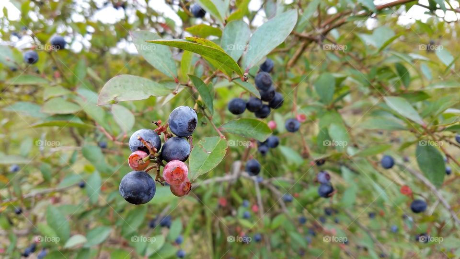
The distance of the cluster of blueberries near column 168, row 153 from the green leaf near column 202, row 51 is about 3 cm.
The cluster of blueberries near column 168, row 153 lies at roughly 10 cm from the camera.
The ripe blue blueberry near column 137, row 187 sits 10 cm from the camera.
